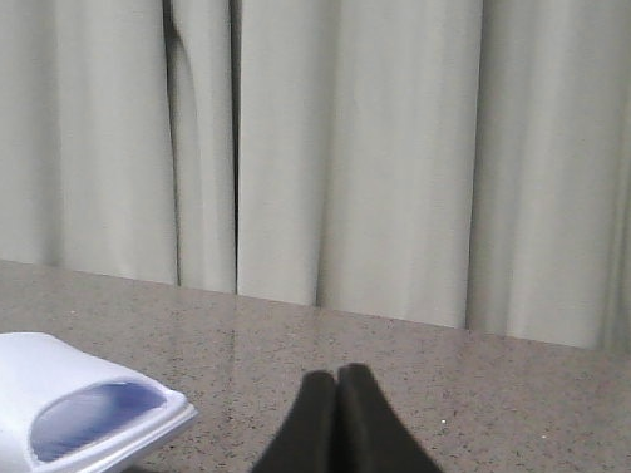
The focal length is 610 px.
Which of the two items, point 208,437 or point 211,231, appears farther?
point 211,231

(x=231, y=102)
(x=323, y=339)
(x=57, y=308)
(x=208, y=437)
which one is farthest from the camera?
(x=231, y=102)

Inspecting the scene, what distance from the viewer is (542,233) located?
2.024ft

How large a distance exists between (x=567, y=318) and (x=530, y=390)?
14.6cm

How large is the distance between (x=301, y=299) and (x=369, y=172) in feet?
0.536

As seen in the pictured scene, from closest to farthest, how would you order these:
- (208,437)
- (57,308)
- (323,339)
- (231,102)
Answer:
(208,437) < (323,339) < (57,308) < (231,102)

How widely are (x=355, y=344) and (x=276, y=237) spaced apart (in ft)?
0.545

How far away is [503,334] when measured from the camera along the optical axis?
655mm

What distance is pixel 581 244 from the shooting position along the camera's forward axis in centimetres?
61.5

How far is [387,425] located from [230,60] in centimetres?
63.8

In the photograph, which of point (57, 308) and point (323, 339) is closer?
point (323, 339)

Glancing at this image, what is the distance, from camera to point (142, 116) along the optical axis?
0.709 meters

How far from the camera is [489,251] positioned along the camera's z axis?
65.2 centimetres

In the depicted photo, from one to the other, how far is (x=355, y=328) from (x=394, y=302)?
0.213 ft

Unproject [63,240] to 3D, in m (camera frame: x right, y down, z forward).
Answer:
(-0.320, 0.005, 0.798)

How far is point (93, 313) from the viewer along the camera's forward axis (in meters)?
0.636

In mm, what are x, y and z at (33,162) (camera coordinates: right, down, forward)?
(-343, -90, 769)

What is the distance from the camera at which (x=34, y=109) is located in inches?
29.84

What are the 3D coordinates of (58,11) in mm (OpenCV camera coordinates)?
(-302, -264, 746)

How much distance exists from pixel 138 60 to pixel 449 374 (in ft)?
1.552

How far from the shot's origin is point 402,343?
0.604m

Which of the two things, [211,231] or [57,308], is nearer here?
[57,308]

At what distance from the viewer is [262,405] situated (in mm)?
470
